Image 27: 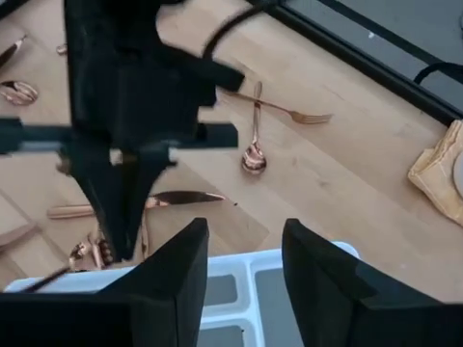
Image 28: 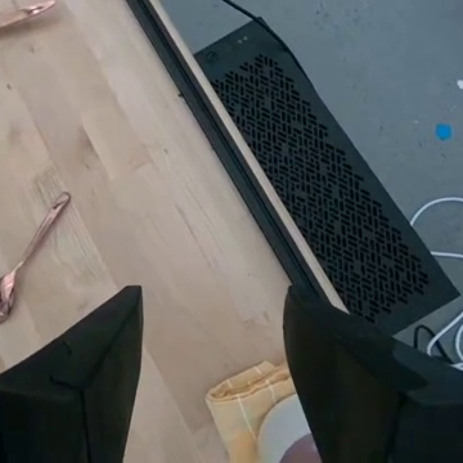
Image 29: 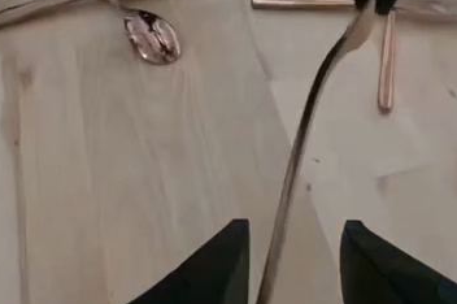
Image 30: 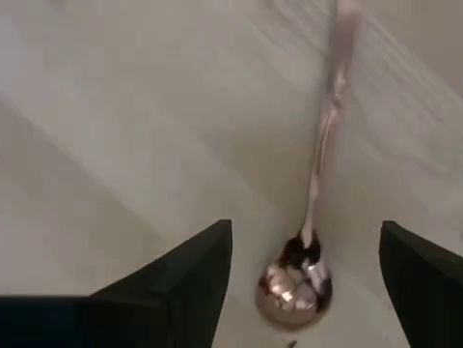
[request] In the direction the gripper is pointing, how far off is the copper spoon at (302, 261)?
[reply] ~3.3 cm
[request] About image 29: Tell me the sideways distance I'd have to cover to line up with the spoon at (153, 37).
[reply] left 9.2 cm
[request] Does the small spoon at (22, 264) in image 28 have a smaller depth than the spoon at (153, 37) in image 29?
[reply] no
